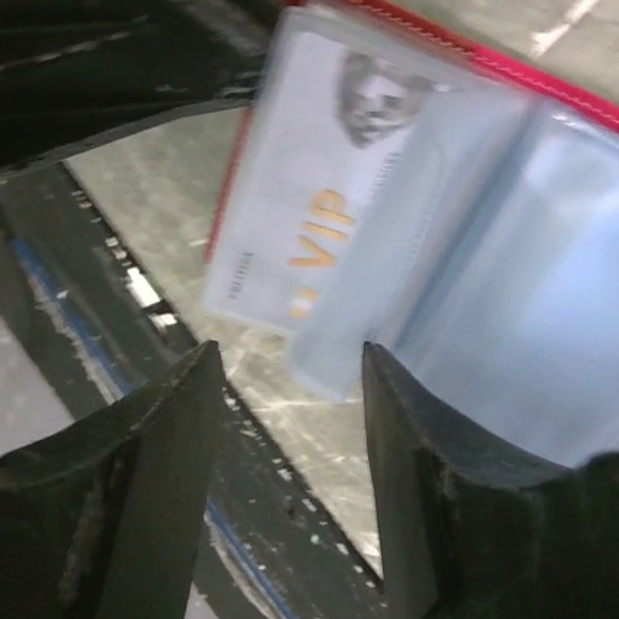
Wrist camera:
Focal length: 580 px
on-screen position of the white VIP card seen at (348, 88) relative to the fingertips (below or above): above
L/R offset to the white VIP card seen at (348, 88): 0.014 metres to the right
